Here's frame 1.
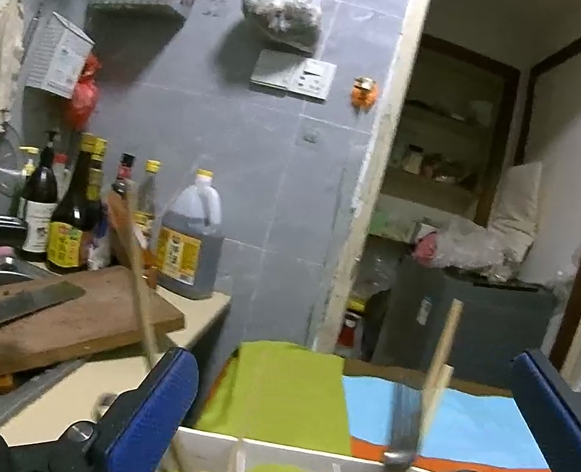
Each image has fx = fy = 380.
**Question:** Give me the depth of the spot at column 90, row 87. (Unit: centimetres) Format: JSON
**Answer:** {"result_cm": 75.5}

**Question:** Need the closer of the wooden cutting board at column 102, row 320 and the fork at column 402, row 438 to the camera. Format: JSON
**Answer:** {"result": "fork"}

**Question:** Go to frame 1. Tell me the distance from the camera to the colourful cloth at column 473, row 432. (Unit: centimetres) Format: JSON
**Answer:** {"result_cm": 41.4}

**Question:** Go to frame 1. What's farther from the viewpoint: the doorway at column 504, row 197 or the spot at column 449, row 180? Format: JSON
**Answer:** {"result": "spot at column 449, row 180"}

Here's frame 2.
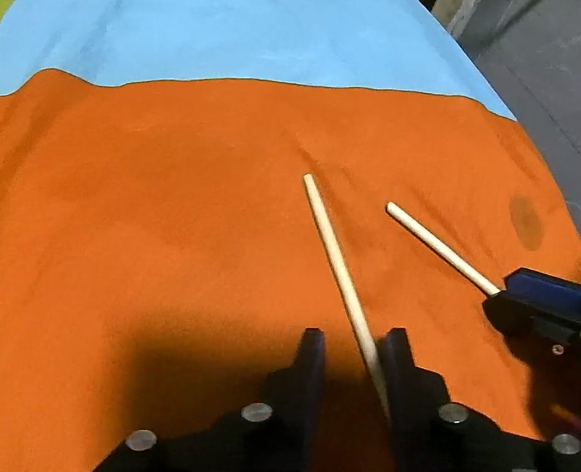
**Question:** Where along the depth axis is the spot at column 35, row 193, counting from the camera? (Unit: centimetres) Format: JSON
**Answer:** {"result_cm": 12.7}

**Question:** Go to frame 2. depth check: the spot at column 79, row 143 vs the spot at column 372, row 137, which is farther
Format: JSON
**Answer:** {"result": "spot at column 372, row 137"}

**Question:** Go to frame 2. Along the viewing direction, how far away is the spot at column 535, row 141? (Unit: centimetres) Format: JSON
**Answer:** {"result_cm": 65.6}

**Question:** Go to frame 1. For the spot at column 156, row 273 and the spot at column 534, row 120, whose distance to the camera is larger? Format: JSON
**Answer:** {"result": "spot at column 534, row 120"}

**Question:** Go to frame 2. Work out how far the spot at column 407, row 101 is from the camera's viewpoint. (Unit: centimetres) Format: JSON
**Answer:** {"result_cm": 19.6}

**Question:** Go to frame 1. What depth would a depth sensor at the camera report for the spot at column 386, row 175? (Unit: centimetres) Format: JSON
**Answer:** {"result_cm": 205.2}

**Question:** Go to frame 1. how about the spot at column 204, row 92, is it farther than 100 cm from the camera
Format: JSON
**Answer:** {"result": false}

